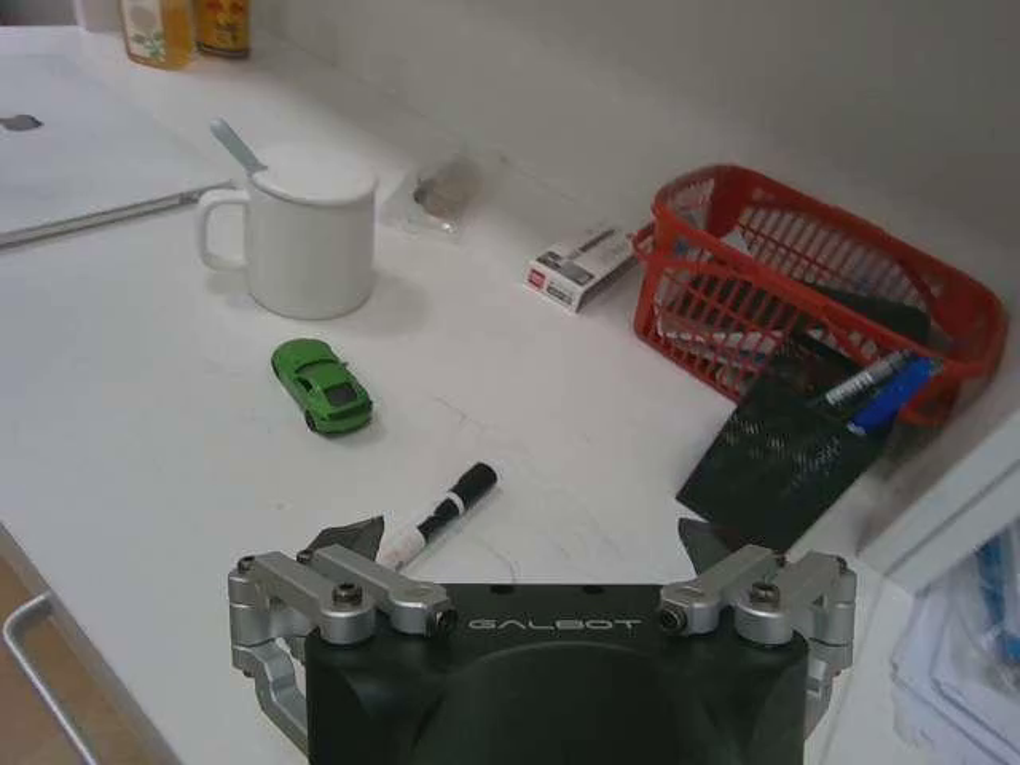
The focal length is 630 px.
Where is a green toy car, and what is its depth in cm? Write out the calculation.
Position in the image: (335, 402)
Opposite edges: (296, 401), (346, 370)
Apparent size = sqrt((346 - 296)^2 + (401 - 370)^2) = 59 px
True size ≈ 3.5 cm
Distance from the camera = focal length * true size / apparent size = 630 * 3.5 / 59 = 37.4 cm
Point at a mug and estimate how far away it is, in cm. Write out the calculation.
Position in the image: (309, 206)
Opposite edges: (196, 229), (373, 233)
Apparent size = sqrt((373 - 196)^2 + (233 - 229)^2) = 177 px
True size ≈ 11.4 cm
Distance from the camera = focal length * true size / apparent size = 630 * 11.4 / 177 = 40.6 cm
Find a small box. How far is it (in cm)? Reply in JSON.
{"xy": [579, 266], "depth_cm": 55.0}
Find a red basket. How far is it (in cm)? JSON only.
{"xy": [819, 271], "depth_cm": 55.5}
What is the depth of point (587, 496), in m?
0.390
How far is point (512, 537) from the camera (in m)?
0.355
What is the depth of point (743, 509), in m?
0.376
